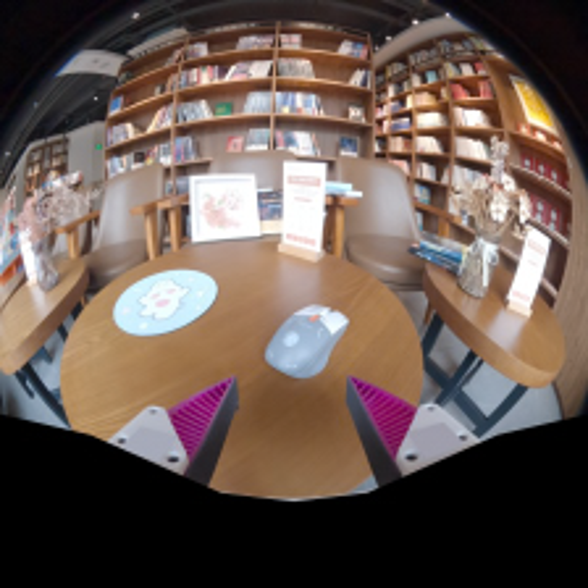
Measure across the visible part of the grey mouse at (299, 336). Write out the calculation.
Actual span: about 6.4 cm
Edge pixels: (281, 326), (330, 353)
Apparent span = sqrt((330 - 281)^2 + (353 - 326)^2) = 56 px
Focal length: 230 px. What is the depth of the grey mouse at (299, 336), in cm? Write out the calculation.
Distance from the camera = focal length * actual span / apparent span = 230 * 6.4 / 56 = 26.3 cm
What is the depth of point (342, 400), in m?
0.216
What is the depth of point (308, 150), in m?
1.651
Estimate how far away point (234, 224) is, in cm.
89.3
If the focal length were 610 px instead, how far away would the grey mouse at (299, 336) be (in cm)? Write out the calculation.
Distance from the camera = focal length * actual span / apparent span = 610 * 6.4 / 56 = 69.7 cm
